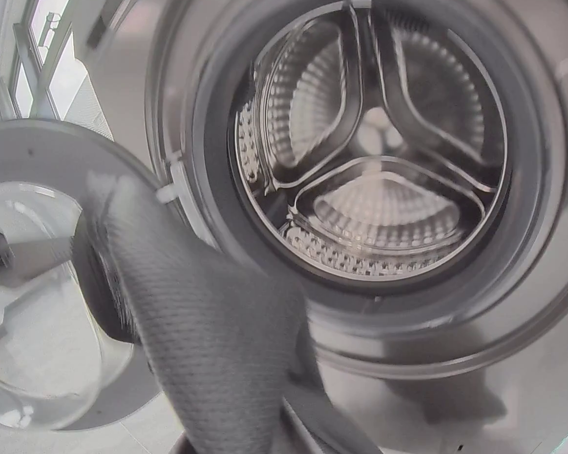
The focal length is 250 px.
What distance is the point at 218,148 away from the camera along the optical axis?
0.282m

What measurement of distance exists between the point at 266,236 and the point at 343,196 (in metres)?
0.249

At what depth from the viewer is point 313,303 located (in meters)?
0.284

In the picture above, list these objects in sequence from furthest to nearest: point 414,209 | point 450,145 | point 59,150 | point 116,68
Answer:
point 414,209 > point 450,145 > point 116,68 > point 59,150

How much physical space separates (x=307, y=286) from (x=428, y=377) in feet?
0.581

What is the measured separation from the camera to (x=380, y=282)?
0.309m

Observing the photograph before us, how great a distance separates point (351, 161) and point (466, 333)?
0.351m

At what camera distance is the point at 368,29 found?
1.195ft

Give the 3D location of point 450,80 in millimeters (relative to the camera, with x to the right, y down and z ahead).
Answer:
(278, -238, 353)

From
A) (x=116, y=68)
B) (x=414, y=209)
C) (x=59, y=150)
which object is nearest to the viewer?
(x=59, y=150)

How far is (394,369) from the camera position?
0.265 metres

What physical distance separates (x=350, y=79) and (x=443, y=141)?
0.610ft

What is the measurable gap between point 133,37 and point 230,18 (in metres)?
0.131

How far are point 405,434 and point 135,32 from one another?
2.082 ft

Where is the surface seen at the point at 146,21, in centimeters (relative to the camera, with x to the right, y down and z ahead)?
(-13.3, -22.2, 20.0)

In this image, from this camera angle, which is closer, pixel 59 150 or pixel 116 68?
pixel 59 150

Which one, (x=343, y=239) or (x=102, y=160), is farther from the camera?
(x=343, y=239)

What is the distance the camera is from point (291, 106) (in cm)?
50.3

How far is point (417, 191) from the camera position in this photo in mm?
456

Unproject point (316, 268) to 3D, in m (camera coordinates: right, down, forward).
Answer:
(0.044, 0.055, 0.338)

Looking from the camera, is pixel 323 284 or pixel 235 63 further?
pixel 323 284

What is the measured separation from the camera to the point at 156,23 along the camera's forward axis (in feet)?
0.650

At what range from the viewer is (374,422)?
0.319m
